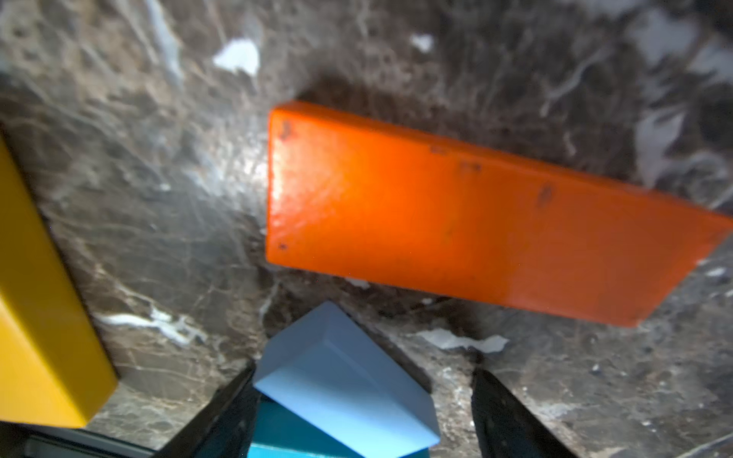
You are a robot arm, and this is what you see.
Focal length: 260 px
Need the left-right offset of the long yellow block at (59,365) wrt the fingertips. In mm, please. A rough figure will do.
84 mm left

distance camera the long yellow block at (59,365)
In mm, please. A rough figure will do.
71 mm

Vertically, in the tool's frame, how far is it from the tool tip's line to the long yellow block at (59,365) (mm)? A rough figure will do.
26 mm up

